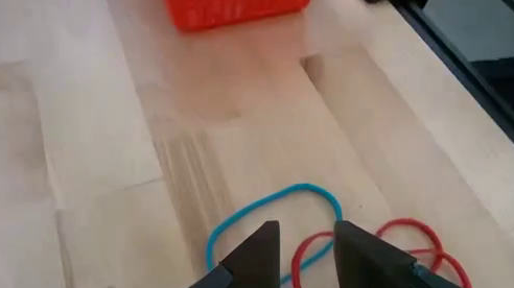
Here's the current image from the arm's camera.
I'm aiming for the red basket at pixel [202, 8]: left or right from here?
Left, judging by the image.
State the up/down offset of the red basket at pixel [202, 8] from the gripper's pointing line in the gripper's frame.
A correction of 82 mm up.
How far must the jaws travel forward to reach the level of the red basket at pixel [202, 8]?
I'd say 111 mm.
